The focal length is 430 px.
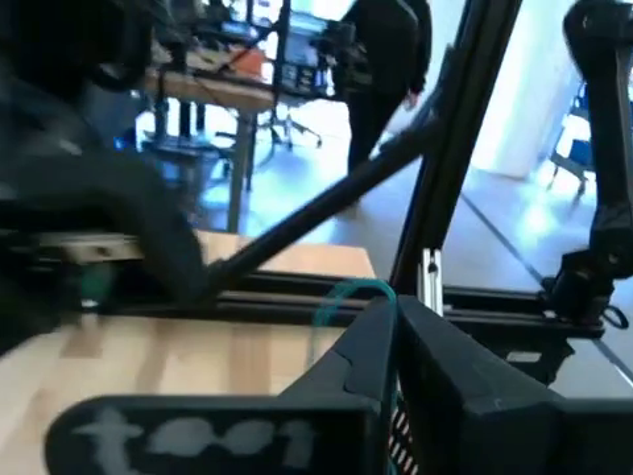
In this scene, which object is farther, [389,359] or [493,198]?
[493,198]

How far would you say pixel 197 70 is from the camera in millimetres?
1600

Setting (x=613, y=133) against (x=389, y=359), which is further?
(x=613, y=133)

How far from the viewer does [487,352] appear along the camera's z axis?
7.2 centimetres

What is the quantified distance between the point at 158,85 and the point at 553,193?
12.551ft

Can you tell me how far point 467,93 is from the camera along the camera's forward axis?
0.371m

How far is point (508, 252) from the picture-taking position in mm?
2703

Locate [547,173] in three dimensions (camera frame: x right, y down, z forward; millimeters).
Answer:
(2328, -643, 4077)

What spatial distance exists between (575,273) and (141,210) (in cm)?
50.9

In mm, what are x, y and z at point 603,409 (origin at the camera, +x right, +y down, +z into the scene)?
(24, 15, 33)

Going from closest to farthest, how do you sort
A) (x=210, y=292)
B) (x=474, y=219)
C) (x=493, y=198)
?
(x=210, y=292), (x=474, y=219), (x=493, y=198)

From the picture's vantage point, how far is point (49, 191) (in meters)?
0.128

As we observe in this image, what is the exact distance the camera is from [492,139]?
404.6 cm

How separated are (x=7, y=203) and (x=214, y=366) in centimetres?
29.4

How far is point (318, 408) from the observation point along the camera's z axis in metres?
0.036

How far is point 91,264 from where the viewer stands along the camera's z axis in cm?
15.3

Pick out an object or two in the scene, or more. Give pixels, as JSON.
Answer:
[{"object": "teal rubber band", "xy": [348, 297]}]

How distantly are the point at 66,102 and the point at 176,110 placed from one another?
300.2 cm
